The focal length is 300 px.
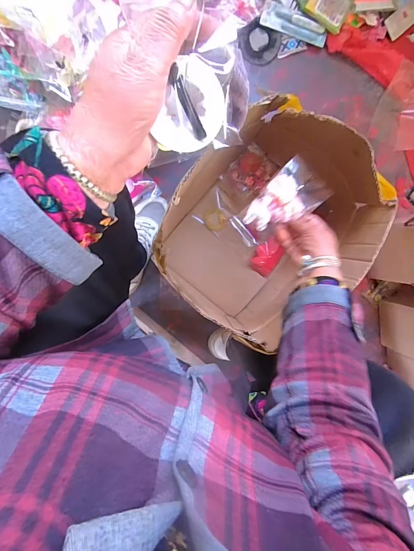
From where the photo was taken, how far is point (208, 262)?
2.428 ft

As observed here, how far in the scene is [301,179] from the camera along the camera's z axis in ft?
1.645

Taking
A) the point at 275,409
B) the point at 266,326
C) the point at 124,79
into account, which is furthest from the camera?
the point at 266,326

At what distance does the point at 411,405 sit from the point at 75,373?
0.378 m

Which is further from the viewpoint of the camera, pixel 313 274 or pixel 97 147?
pixel 313 274

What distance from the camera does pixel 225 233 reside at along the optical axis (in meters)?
0.735

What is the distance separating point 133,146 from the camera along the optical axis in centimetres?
20.7

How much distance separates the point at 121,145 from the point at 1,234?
0.097 metres

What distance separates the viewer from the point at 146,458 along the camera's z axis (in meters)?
0.188

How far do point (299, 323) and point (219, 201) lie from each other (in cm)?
44.2

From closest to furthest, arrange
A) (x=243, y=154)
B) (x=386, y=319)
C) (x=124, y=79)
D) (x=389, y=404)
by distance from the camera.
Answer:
(x=124, y=79), (x=389, y=404), (x=243, y=154), (x=386, y=319)

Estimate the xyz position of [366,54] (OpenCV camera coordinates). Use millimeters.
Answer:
(375, -523, 712)

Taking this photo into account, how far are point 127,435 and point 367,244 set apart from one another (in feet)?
1.711

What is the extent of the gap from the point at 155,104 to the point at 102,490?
9.05 inches

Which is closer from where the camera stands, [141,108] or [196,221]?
[141,108]

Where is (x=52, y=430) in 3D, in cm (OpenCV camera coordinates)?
(-8.5, 8.5, 16.5)

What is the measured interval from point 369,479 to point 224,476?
120mm

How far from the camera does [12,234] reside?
0.198 meters

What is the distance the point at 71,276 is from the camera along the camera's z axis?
240 millimetres

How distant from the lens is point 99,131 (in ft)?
0.620

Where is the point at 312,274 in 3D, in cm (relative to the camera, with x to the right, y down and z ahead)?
(14.9, -0.1, 42.5)

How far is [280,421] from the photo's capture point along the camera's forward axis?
0.996 feet

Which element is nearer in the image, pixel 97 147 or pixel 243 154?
pixel 97 147
